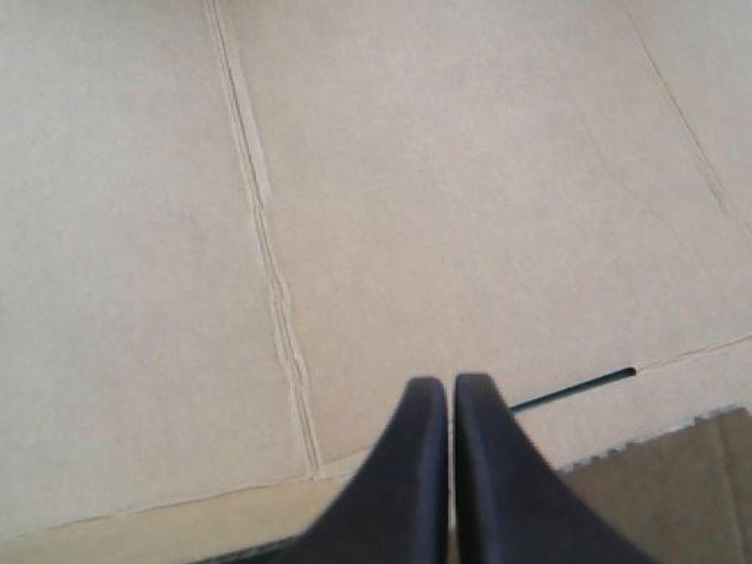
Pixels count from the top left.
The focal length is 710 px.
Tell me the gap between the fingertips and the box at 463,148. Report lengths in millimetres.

213 millimetres

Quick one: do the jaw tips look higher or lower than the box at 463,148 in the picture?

lower

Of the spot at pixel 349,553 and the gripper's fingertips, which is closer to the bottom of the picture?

the spot at pixel 349,553

